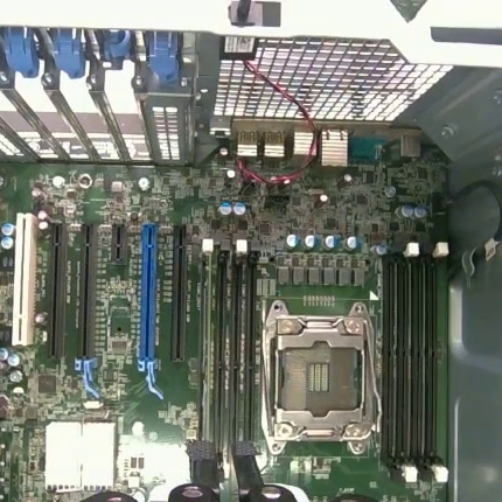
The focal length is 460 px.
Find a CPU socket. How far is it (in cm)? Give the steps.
Pixel: (321, 397)
Opposite edges: (319, 317), (321, 441)
Size in pixels = √((321 - 319)² + (441 - 317)²) = 124 px
Real size ≈ 8.3 cm
Distance = focal length · real size / size in pixels = 460 · 8.3 / 124 = 30.8 cm
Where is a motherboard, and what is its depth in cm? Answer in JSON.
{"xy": [171, 306], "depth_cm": 31.4}
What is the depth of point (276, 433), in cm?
30.8
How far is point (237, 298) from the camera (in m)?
0.31
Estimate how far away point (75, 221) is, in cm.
31.5
